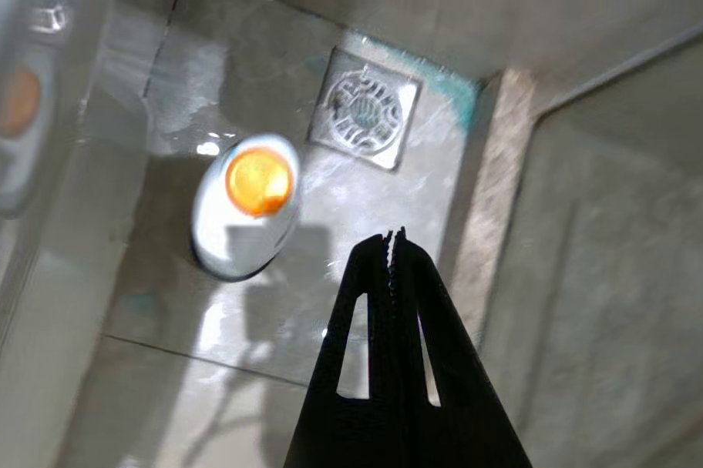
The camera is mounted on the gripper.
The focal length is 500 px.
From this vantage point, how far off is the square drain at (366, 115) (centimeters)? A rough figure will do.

about 53cm

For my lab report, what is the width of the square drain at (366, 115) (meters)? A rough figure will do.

about 0.10m

